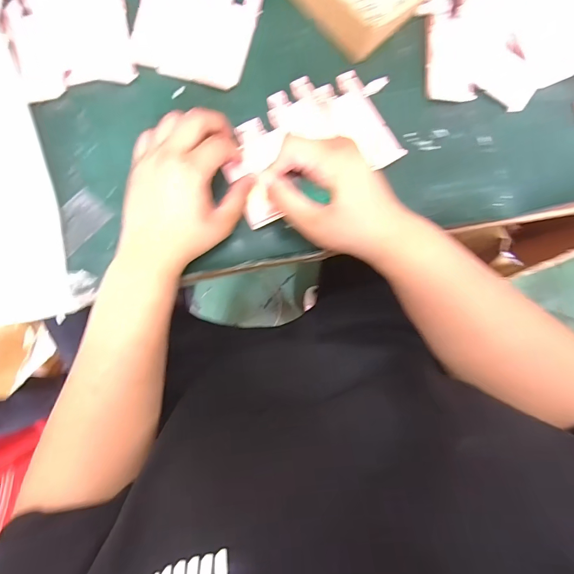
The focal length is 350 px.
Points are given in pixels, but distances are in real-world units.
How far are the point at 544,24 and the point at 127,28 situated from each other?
43.7cm

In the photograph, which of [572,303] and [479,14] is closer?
[479,14]

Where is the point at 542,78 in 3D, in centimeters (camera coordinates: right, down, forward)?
(26.9, -22.1, 40.3)

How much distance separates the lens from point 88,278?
0.338 meters

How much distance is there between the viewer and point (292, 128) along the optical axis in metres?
0.365

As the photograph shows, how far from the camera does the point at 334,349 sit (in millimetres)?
393

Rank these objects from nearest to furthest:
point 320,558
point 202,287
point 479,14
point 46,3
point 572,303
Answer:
1. point 320,558
2. point 46,3
3. point 479,14
4. point 202,287
5. point 572,303

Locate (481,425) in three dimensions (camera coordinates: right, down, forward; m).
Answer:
(0.128, 0.092, 0.245)

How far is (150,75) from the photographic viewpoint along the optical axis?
1.183ft

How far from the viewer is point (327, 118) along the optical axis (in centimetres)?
37.0

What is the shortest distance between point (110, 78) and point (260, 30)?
0.167m

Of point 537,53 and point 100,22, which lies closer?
point 100,22

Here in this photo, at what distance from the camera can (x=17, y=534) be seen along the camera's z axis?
0.850ft

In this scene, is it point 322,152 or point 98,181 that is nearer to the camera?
point 322,152

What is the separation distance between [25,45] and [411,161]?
1.365 feet

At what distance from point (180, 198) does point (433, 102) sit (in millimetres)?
289

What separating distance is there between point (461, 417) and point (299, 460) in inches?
4.57

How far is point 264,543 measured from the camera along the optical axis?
0.192 meters

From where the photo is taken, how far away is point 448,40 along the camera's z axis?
0.390 meters

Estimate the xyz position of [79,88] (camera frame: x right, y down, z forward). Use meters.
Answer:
(-0.217, -0.207, 0.353)

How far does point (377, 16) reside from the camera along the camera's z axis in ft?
1.202

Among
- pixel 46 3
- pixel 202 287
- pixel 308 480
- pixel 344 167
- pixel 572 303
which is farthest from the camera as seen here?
pixel 572 303

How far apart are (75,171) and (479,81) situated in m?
0.438
